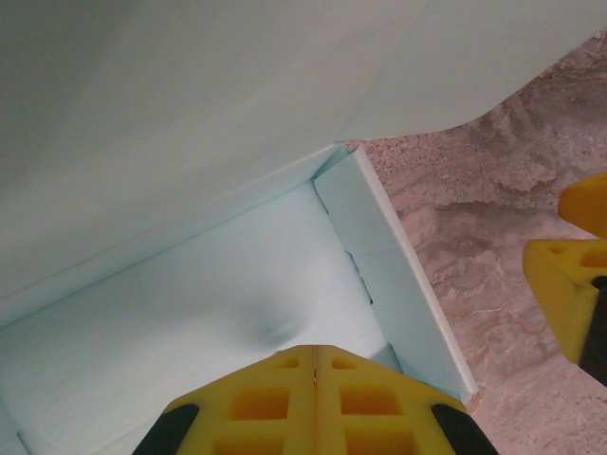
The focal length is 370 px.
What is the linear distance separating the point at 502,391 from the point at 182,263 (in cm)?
16.8

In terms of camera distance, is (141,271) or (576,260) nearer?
(576,260)

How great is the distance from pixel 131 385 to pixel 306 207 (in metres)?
0.101

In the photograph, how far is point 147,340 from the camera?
0.145m

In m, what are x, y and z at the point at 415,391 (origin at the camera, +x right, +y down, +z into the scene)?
(0.019, 0.029, 0.067)

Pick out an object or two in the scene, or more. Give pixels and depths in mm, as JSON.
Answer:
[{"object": "box", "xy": [190, 313], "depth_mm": 150}, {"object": "bare desk", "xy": [474, 218], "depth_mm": 190}]

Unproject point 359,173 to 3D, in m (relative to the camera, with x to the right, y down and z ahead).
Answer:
(0.018, -0.019, 0.132)

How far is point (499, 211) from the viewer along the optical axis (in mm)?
195

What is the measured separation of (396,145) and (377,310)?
80 millimetres

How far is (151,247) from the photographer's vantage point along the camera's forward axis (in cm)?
13.2

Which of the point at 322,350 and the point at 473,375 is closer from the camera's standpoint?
the point at 322,350

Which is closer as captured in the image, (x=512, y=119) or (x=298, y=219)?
(x=298, y=219)

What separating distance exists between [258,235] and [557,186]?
170mm

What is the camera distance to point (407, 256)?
130 millimetres

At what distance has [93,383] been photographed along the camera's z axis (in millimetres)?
139

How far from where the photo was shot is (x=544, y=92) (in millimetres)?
210

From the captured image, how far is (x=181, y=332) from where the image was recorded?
0.148 meters

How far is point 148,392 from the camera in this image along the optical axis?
0.473 feet
